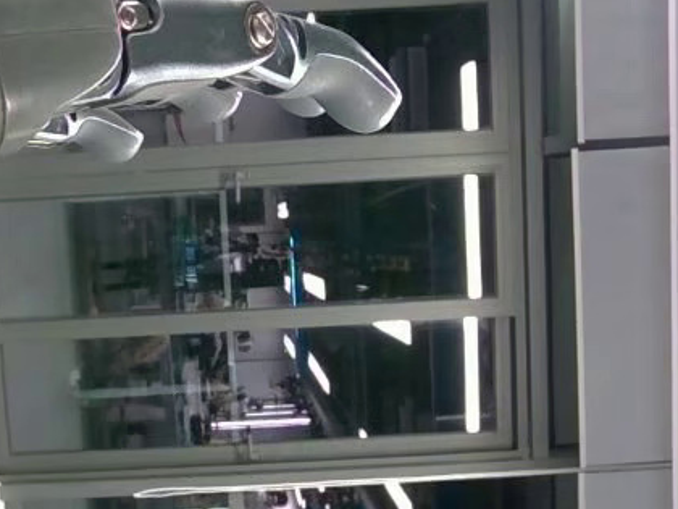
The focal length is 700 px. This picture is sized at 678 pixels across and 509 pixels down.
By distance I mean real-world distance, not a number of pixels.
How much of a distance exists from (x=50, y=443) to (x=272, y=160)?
1.40 m

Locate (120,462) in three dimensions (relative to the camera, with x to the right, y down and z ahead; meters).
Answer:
(-0.846, 0.807, 2.553)

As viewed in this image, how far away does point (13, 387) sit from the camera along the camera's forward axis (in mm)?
2529

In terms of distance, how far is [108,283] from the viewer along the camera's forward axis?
8.519 ft

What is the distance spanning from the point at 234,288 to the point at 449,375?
0.89m

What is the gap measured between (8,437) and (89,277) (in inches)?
28.05

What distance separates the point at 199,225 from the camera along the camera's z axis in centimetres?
263.4

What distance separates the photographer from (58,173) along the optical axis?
249.0 centimetres

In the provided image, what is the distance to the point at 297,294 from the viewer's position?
2691 mm

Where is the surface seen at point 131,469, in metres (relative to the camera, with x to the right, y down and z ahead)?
(-0.802, 0.832, 2.558)

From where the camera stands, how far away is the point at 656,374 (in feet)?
8.33

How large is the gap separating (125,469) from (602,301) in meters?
1.83

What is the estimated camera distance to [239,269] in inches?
104.62

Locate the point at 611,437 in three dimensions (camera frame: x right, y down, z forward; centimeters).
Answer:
(91.2, 63.0, 253.6)

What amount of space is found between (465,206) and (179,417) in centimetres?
136.4

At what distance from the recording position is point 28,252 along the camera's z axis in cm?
253.3

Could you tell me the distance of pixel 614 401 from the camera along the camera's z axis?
2534mm

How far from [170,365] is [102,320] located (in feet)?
1.04
